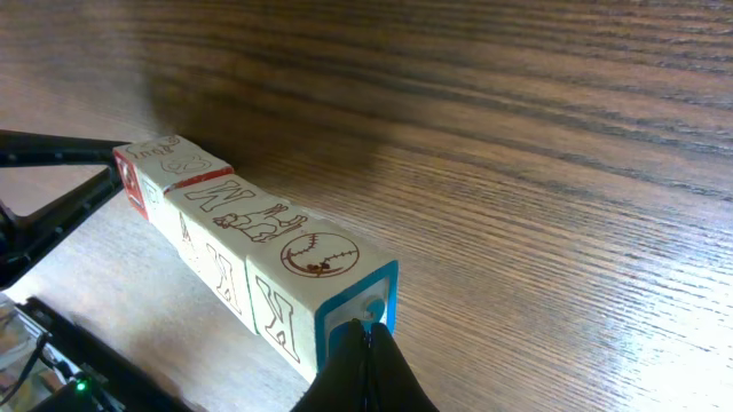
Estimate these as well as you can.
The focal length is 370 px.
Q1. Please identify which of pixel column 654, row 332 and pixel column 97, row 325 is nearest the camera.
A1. Pixel column 654, row 332.

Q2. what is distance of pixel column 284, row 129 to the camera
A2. 0.155 m.

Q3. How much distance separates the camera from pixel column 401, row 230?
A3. 0.145 m.

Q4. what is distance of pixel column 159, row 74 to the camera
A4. 0.182 m.

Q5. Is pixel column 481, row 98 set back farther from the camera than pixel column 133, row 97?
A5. No.

